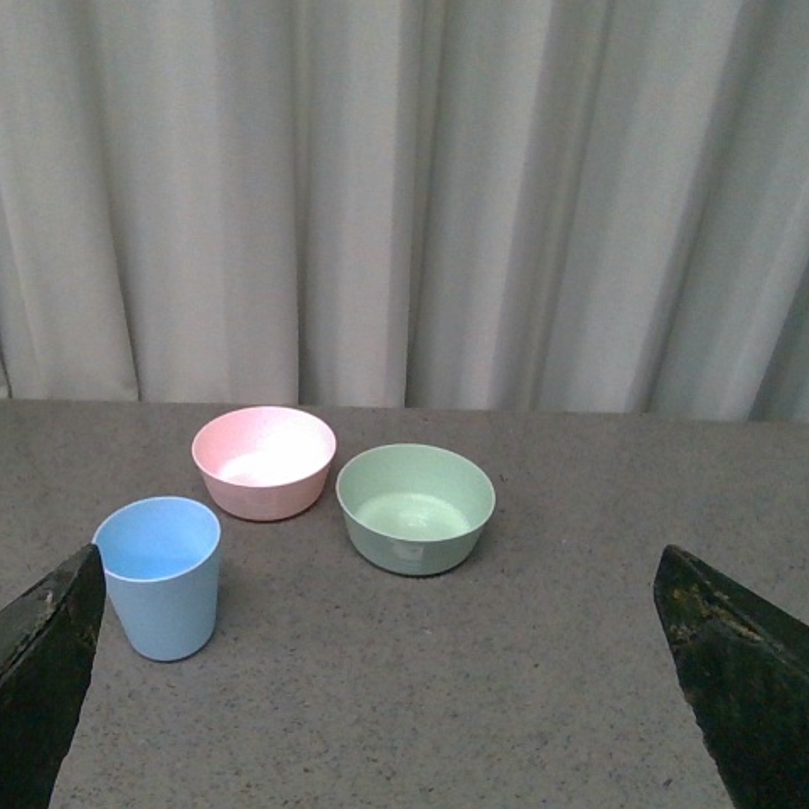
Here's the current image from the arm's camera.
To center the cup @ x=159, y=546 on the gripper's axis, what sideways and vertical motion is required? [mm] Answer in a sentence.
The sideways and vertical offset from the gripper's axis to the cup @ x=159, y=546 is 110 mm left and 233 mm down.
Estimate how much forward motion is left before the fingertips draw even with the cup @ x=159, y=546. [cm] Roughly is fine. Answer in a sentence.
The approach depth from the fingertips to the cup @ x=159, y=546 is about 27 cm.
